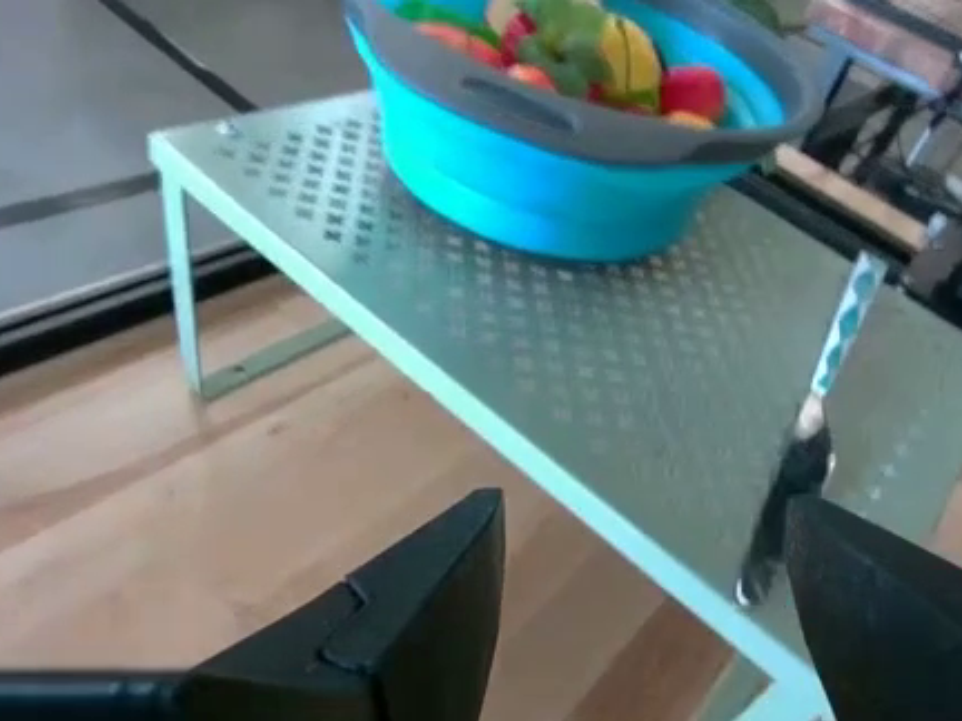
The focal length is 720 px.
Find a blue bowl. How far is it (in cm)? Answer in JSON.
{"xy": [495, 156], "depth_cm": 23.6}
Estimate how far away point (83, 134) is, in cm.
189.8
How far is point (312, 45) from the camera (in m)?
2.628
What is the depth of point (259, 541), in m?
0.340
